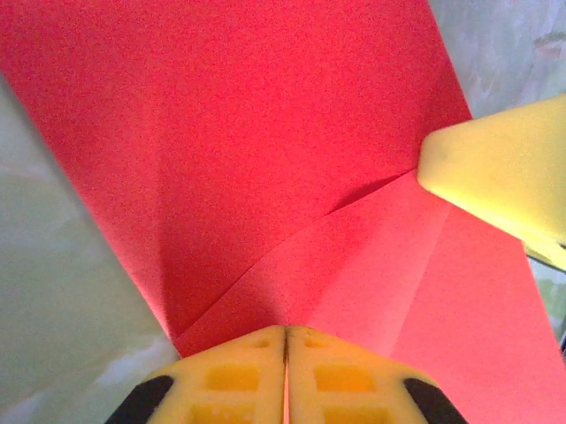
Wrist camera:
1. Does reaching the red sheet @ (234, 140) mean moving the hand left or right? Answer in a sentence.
To center on the red sheet @ (234, 140), the arm must translate left.
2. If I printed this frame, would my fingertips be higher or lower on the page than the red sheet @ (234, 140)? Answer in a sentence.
In the frame, the fingertips appear lower than the red sheet @ (234, 140).
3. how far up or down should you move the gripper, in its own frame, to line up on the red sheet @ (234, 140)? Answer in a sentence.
The up/down offset of the red sheet @ (234, 140) from the tool axis, in the gripper frame, is 4.8 centimetres up.
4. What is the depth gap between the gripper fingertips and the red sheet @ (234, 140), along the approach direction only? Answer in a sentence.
Counting only the direction the gripper points, the red sheet @ (234, 140) is ahead of the jaw tips by 0.6 centimetres.
